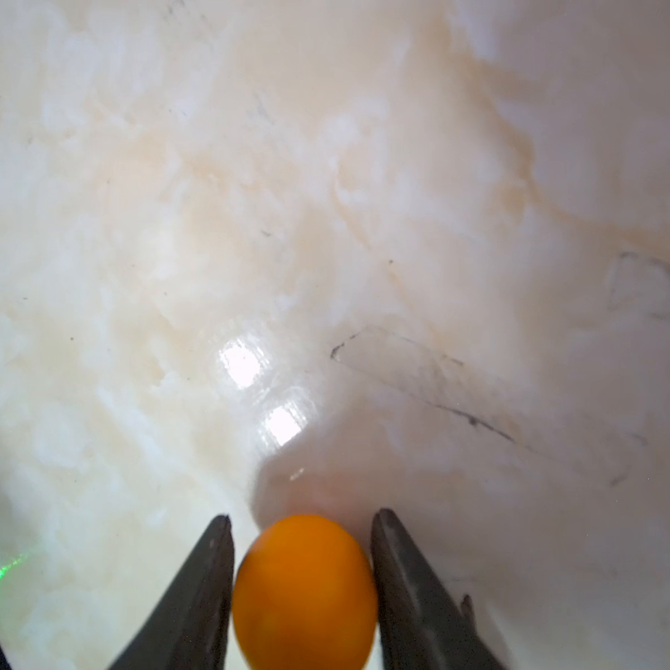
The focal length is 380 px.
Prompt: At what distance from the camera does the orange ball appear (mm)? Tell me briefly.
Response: The depth at the orange ball is 78 millimetres.

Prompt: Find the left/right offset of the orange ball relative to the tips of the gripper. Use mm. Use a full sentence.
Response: The lateral shift required before the jaws line up with the orange ball is 1 millimetre to the right.

